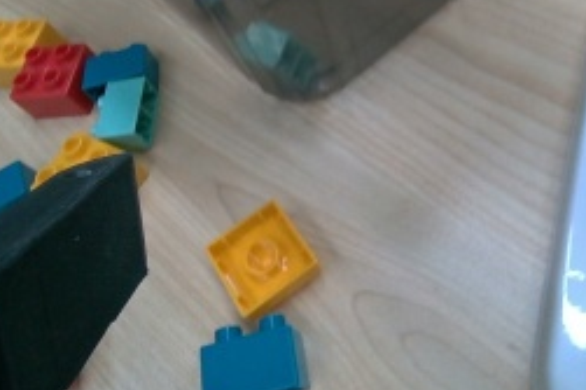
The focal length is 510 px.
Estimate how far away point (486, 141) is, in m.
0.205
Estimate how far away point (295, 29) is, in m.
0.181
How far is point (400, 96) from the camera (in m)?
0.223
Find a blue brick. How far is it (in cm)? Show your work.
Location: (253, 365)
Edge pixels: (201, 374), (303, 348)
Size in pixels = √((303 - 201)² + (374 - 348)²) = 105 px
Real size ≈ 3.4 cm
Distance = focal length · real size / size in pixels = 510 · 3.4 / 105 = 16.5 cm
